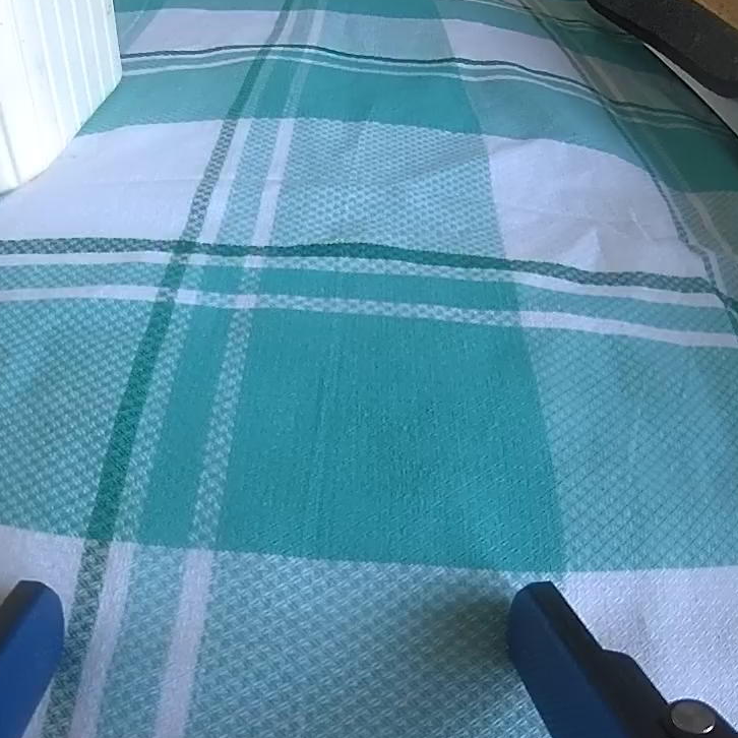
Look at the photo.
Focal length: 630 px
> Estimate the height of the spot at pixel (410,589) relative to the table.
It's 0.0 cm up.
